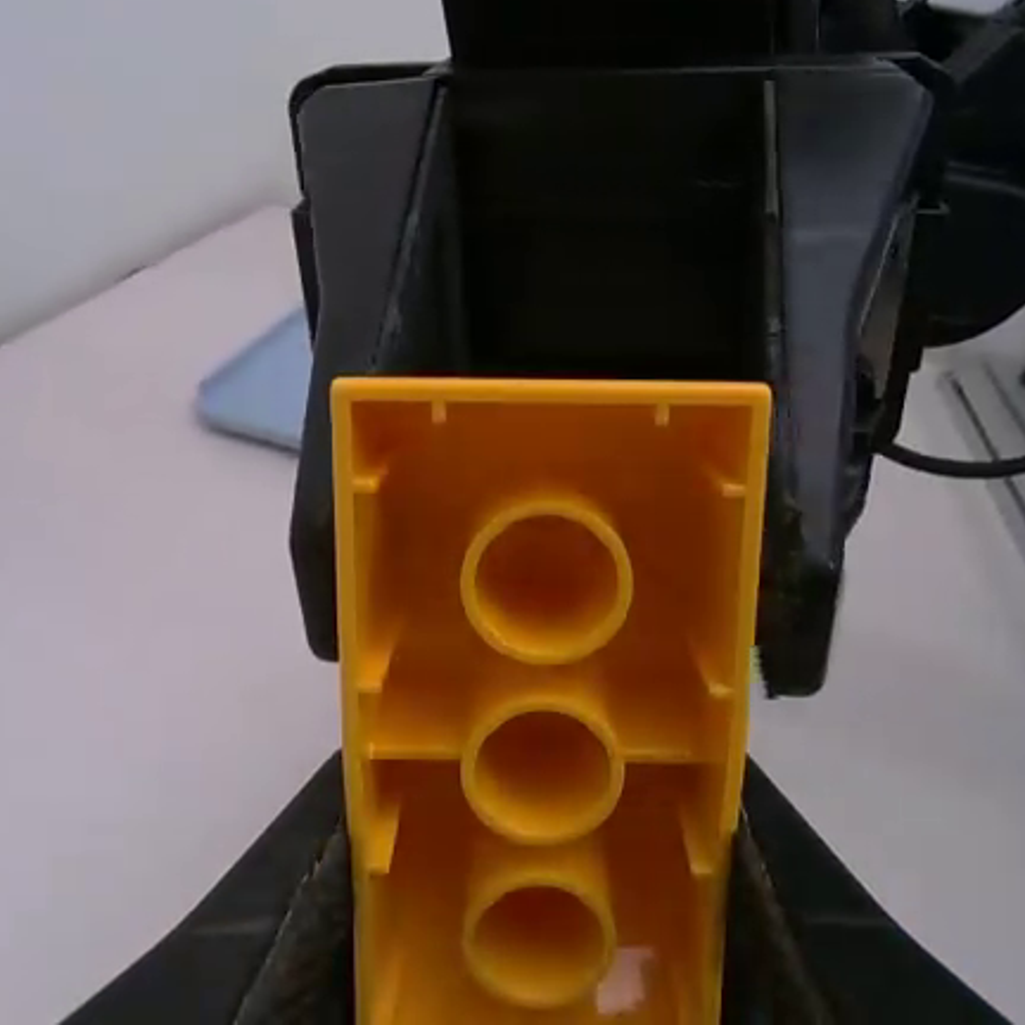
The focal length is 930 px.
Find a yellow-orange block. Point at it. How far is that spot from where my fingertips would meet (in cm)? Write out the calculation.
Where the fingertips would meet: at (528, 800), depth ≈ 9.5 cm
Yellow-orange block: at (554, 537), depth ≈ 8.0 cm
Forward = object depth − fingertip depth = 8.0 − 9.5 = -1.5 cm
Right of the fingertips ≈ 0.2 cm
Down from the fingertips ≈ -2.8 cm
Straight-line distance = √(forward² + right² + down²) = √((-1.5)² + 0.2² + (-2.8)²) = 3.2 cm
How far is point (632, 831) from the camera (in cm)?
8.3
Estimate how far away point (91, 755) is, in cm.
33.7
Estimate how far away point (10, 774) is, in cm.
32.4
